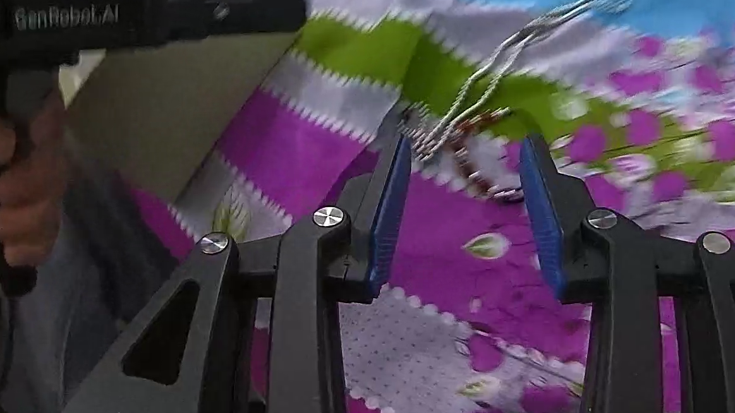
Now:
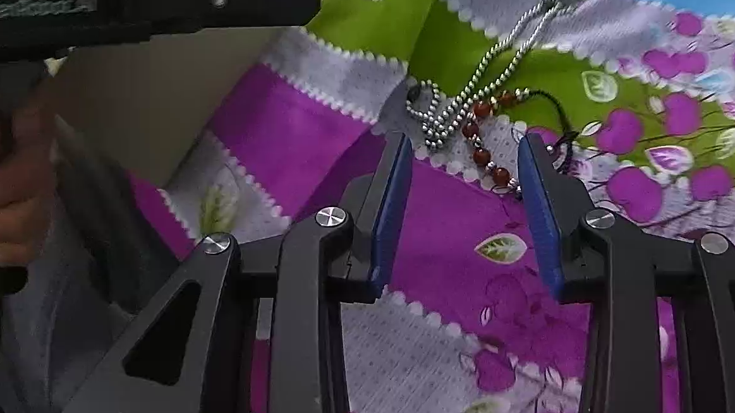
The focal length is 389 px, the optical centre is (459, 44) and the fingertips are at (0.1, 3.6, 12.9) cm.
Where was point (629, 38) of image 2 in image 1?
[597, 61]
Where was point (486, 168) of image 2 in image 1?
[471, 178]
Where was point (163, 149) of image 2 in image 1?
[172, 165]
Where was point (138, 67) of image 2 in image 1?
[148, 88]
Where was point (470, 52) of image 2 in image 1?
[455, 77]
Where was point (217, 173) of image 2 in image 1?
[226, 191]
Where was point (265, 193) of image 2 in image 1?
[273, 207]
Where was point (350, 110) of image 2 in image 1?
[349, 130]
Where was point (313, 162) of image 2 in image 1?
[316, 180]
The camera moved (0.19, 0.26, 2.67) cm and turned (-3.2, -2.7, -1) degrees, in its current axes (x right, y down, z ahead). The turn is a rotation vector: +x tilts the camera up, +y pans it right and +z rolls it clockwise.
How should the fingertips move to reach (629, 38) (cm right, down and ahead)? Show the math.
Same point in image 1: (597, 61)
Lens distortion: too large to triangulate
Depth ≈ 19.1 cm
Right of the camera ≈ 8.9 cm
Down from the camera ≈ -0.3 cm
Offset = (right, down, depth) - fingertips = (8.9, -0.3, 19.1) - (0.1, 3.6, 12.9) = (8.8, -3.9, 6.2) cm
Between the fingers? no
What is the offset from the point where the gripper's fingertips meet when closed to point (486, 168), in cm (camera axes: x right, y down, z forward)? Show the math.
Same point in image 1: (471, 178)
Lens distortion: too large to triangulate
Depth ≈ 16.5 cm
Right of the camera ≈ 1.2 cm
Down from the camera ≈ 5.5 cm
Offset = (right, down, depth) - fingertips = (1.2, 5.5, 16.5) - (0.1, 3.6, 12.9) = (1.1, 1.9, 3.6) cm
Between the fingers? no
